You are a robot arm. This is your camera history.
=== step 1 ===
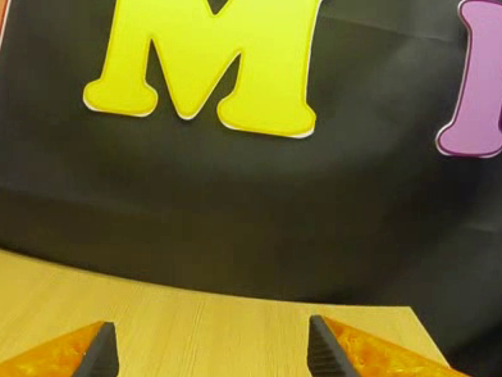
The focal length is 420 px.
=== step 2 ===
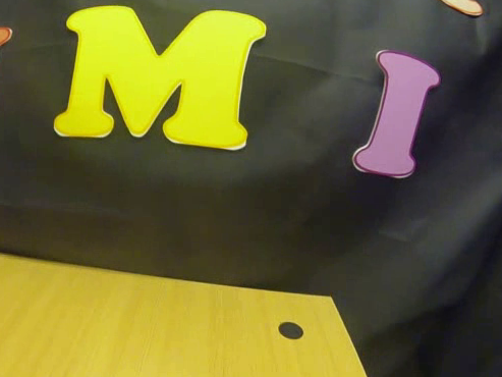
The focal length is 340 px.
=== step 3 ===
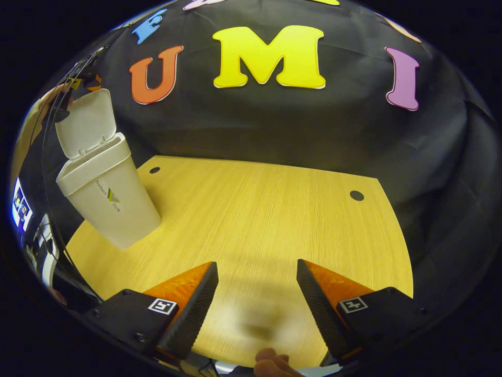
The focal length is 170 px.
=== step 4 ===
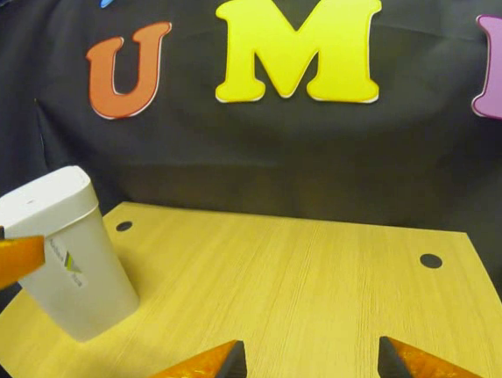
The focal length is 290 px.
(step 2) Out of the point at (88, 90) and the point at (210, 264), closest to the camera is the point at (88, 90).
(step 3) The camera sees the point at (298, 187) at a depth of 21.8 in.
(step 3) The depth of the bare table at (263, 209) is 18.8 in.
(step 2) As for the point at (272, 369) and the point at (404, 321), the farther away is the point at (404, 321).
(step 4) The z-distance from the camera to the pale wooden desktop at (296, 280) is 20.9 in.
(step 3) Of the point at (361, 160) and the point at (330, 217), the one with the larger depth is the point at (361, 160).
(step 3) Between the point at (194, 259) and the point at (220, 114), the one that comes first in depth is the point at (194, 259).
